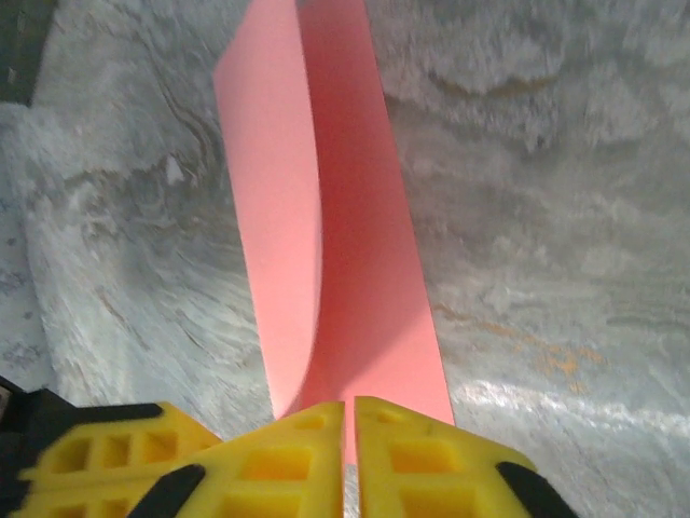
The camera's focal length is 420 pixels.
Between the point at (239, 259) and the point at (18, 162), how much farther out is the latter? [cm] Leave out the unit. 33.7
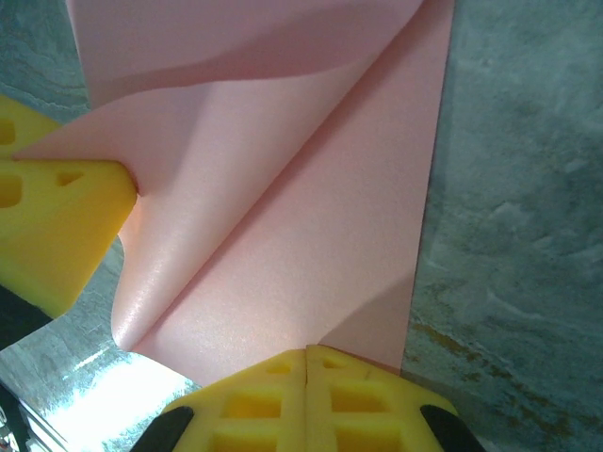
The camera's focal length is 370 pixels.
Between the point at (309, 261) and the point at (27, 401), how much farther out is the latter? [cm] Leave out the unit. 21.3
